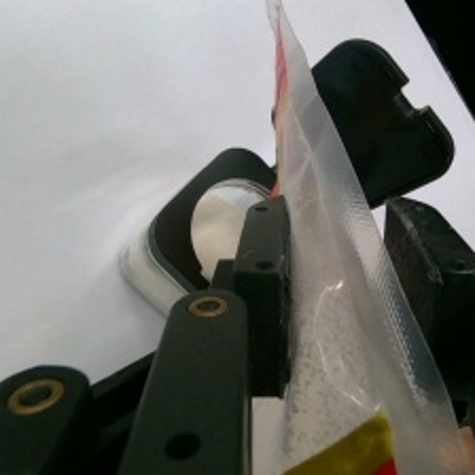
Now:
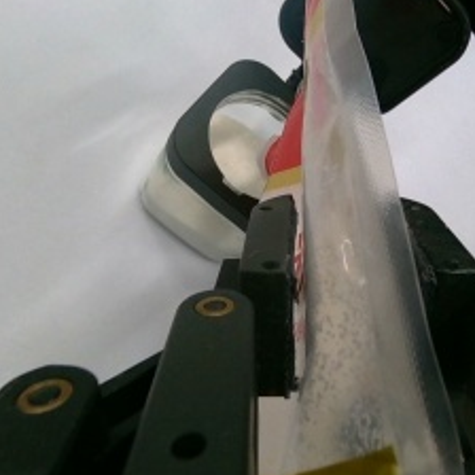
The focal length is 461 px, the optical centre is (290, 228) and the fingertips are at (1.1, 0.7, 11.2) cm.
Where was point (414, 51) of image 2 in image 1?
[399, 162]
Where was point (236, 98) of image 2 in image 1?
[225, 184]
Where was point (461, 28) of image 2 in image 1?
[445, 151]
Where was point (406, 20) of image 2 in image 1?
[391, 133]
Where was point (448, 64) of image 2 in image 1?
[431, 178]
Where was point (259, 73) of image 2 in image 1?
[250, 162]
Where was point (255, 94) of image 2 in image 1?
[244, 182]
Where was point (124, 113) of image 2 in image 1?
[113, 176]
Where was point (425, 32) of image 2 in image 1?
[410, 147]
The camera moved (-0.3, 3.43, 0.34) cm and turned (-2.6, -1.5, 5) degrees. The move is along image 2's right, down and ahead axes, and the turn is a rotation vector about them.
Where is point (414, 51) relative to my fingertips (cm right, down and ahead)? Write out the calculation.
Same point in image 1: (399, 162)
Lens distortion: small
Corrected for the turn = (399, 162) rotated by (2.6, 1.5, -5) degrees = (406, 130)
Disparity in y = 130 - 51 = 79 px
Pixels from centre = 130 - 228 = -98 px
Depth = (focal length · move down - pixels from centre · move ahead) / disparity = (461 · 3.43 - (-98) · 0.34) / 79 = (1581.23 - (-33.32)) / 79 = 1614.55 / 79 = 20.4 cm
Right of the camera = (x - centre x) · depth / focal length = (414 - 290) · 20.4 / 461 = 5.5 cm
Down from the camera = (y - centre y) · depth / focal length = (51 - 228) · 20.4 / 461 = -7.8 cm
From the fingertips = (right, down, depth) - fingertips = (5.5, -7.8, 20.4) - (1.1, 0.7, 11.2) = (4.4, -8.5, 9.2) cm
Between the fingers? no
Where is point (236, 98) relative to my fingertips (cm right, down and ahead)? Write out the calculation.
Same point in image 1: (225, 184)
Lens distortion: small
Corrected for the turn = (225, 184) rotated by (2.6, 1.5, -5) degrees = (232, 168)
Disparity in y = 168 - 98 = 70 px
Pixels from centre = 168 - 228 = -60 px
Depth = (focal length · move down - pixels from centre · move ahead) / disparity = (461 · 3.43 - (-60) · 0.34) / 70 = (1581.23 - (-20.4)) / 70 = 1601.63 / 70 = 22.9 cm
Right of the camera = (x - centre x) · depth / focal length = (236 - 290) · 22.9 / 461 = -2.7 cm
Down from the camera = (y - centre y) · depth / focal length = (98 - 228) · 22.9 / 461 = -6.5 cm
From the fingertips = (right, down, depth) - fingertips = (-2.7, -6.5, 22.9) - (1.1, 0.7, 11.2) = (-3.8, -7.2, 11.7) cm
Between the fingers? no
